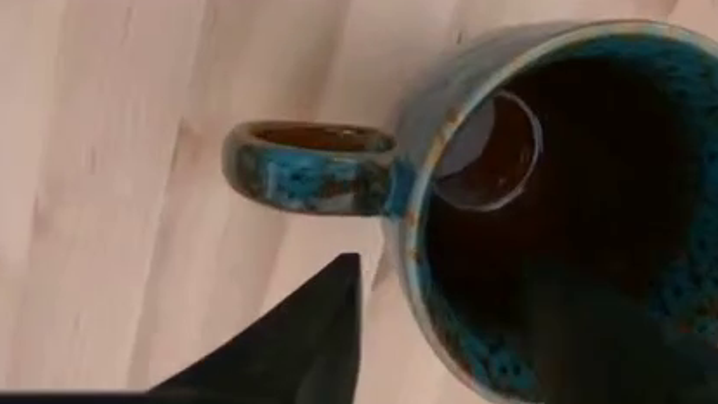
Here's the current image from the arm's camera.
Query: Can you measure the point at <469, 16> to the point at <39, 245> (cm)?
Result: approx. 18.7 cm
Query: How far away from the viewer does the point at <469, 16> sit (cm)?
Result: approx. 21.7 cm
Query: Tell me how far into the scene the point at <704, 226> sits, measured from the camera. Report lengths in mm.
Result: approx. 156 mm
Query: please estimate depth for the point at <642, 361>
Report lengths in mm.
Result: approx. 65 mm
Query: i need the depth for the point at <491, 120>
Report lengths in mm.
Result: approx. 223 mm
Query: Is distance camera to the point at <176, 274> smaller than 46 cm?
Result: yep
